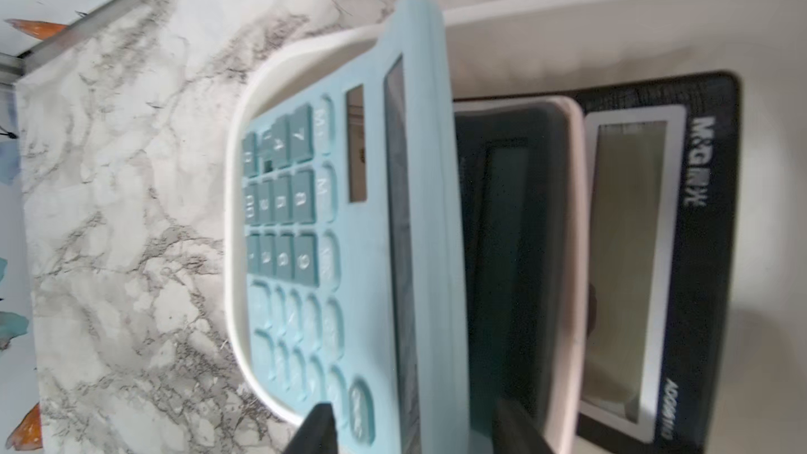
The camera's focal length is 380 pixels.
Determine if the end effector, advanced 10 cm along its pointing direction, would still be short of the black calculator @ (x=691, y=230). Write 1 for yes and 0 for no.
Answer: 0
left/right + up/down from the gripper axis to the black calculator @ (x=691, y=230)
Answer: The gripper should go 9.7 cm right and 2.5 cm up.
